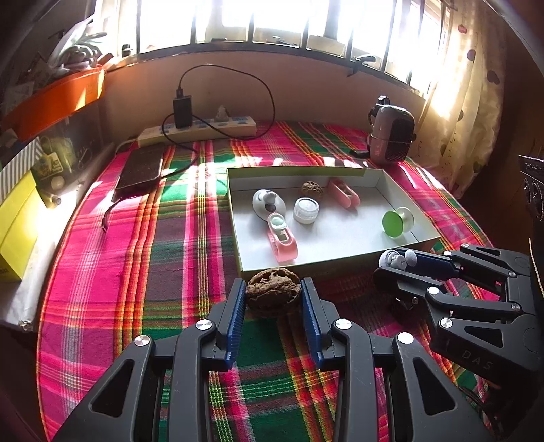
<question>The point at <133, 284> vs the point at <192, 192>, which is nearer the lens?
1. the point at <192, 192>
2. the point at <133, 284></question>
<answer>2</answer>
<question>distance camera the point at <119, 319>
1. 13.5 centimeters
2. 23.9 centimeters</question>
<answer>1</answer>
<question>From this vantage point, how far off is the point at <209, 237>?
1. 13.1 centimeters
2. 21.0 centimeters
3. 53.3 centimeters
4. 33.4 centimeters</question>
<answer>2</answer>
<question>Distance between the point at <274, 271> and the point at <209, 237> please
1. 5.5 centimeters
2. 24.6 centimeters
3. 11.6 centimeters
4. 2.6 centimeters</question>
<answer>3</answer>
